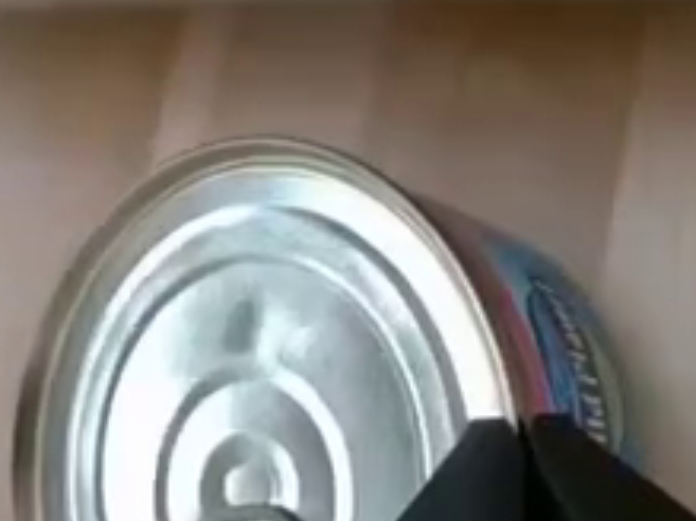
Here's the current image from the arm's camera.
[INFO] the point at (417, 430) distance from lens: 119 millimetres
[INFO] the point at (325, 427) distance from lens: 127 millimetres
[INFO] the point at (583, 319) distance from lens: 151 millimetres
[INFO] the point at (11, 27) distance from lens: 235 millimetres
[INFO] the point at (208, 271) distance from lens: 140 millimetres
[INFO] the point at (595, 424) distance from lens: 137 millimetres
